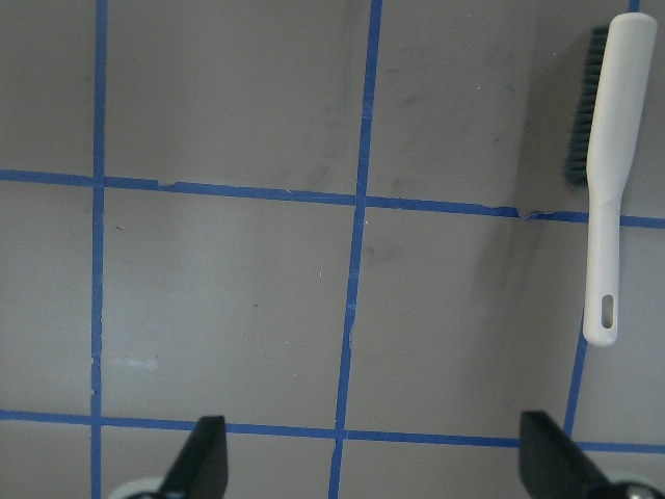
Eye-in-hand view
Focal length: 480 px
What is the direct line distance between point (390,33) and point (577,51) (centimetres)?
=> About 17.2 centimetres
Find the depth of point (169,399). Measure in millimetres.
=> About 481 millimetres
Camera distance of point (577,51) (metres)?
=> About 0.439 metres
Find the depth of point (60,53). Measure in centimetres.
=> About 42.6 centimetres
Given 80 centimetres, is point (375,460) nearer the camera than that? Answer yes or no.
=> Yes
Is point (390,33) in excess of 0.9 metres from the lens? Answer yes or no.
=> No
